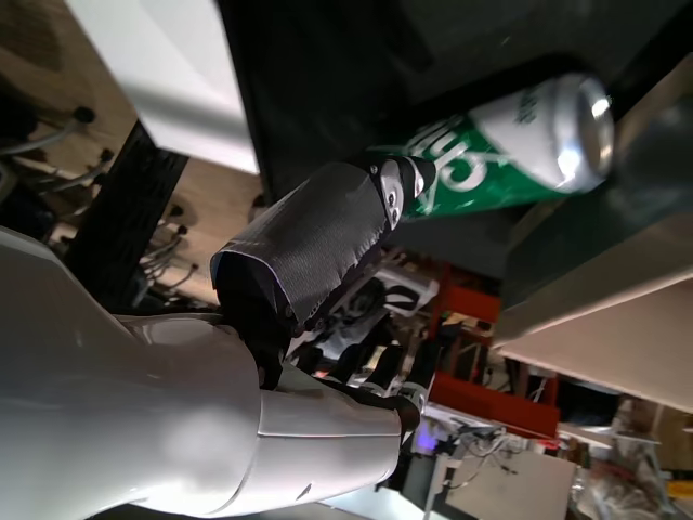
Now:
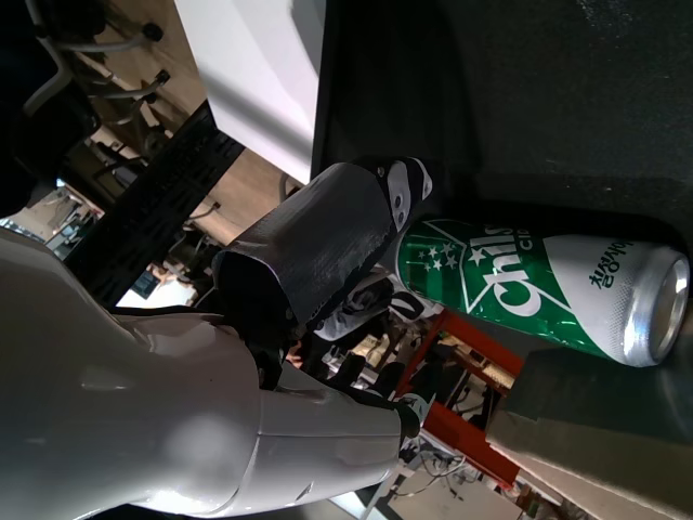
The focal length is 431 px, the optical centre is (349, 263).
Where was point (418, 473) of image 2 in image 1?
[465, 461]
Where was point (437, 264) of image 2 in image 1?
hidden
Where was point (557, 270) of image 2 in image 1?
[487, 126]
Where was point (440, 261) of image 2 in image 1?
hidden
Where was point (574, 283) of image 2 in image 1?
[505, 131]
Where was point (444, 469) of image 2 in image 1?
[488, 447]
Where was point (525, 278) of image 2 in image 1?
[465, 149]
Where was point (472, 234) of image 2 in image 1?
[409, 136]
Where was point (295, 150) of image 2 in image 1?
[230, 134]
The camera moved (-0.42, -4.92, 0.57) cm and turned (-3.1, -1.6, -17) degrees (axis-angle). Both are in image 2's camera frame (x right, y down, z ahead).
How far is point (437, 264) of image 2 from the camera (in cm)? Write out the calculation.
In image 1: hidden, so can't triangulate
Depth ≈ 21.8 cm
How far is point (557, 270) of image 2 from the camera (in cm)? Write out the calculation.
In image 1: (487, 126)
Lens distortion: small
Corrected for the turn = (487, 126) rotated by (3.1, 1.6, 17) degrees = (541, 148)
Disparity in y = 148 − 270 = -122 px
Pixels from centre = 148 − 263 = -115 px
Depth = (focal length × move down − pixels from centre × move ahead) / disparity = (431 × (-4.92) − (-115) × 0.57) / (-122) = (-2120.52 − (-65.55)) / (-122) = -2054.97 / (-122) = 16.8 cm
